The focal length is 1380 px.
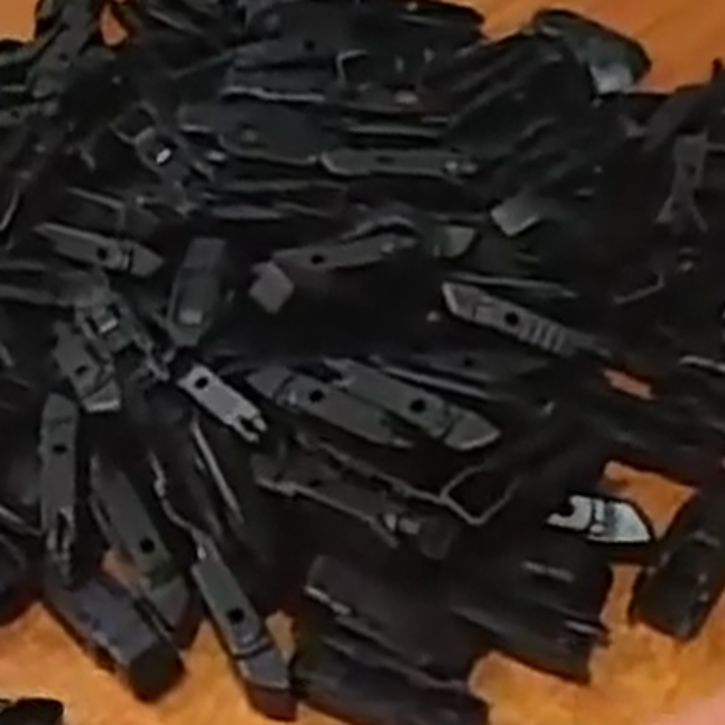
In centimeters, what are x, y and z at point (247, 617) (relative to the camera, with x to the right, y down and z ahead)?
(-3.8, 8.1, 45.7)

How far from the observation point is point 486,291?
21.36 inches

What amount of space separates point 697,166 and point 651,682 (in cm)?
21.8

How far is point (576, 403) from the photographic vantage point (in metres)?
0.51

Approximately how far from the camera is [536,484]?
0.47m

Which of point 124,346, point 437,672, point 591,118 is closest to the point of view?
point 437,672

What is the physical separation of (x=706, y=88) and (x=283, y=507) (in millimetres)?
295

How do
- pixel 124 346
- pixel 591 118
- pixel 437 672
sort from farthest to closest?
1. pixel 591 118
2. pixel 124 346
3. pixel 437 672

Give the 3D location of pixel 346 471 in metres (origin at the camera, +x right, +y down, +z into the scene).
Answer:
(-0.006, 0.037, 0.488)

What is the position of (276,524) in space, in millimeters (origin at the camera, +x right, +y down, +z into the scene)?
(-30, 54, 473)

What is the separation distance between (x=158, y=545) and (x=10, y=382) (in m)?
0.10

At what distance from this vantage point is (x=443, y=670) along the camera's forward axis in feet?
1.51

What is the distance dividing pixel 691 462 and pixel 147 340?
20.3 cm

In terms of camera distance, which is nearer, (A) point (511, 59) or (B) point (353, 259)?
(B) point (353, 259)

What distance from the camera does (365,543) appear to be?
0.47m

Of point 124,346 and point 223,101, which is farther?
point 223,101

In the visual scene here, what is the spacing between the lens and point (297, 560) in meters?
0.47

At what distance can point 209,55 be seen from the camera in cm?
65.4

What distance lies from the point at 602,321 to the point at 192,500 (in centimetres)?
16.8

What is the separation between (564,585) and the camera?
1.551 ft

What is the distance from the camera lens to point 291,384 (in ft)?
1.63

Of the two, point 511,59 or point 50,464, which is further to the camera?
point 511,59

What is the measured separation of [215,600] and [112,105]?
0.26m
